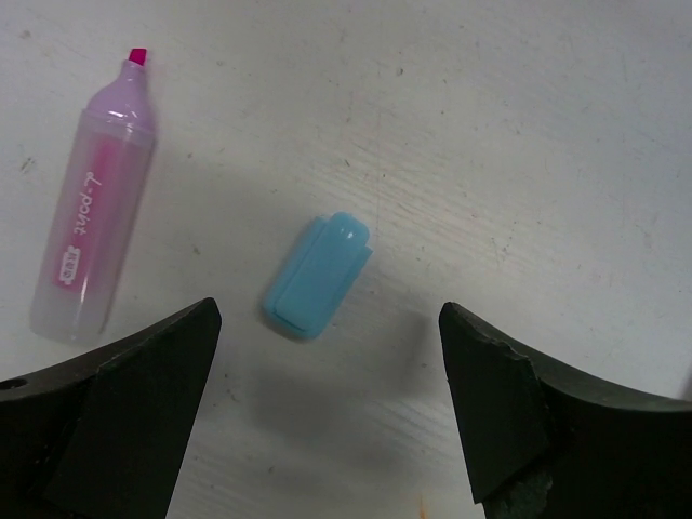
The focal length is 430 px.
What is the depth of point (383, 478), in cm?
16.7
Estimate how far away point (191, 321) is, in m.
0.126
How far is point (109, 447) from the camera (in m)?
0.083
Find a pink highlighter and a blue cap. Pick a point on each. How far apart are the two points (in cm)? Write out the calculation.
Pink highlighter: pixel (95, 243), depth ≈ 14.1 cm
Blue cap: pixel (316, 275), depth ≈ 14.2 cm
Gap across the image ≈ 7.5 cm
Depth gap = 14.2 − 14.1 = 0.1 cm
Distance = √(gap across the image² + depth gap²) = √(7.5² + 0.1²) = 7.5 cm
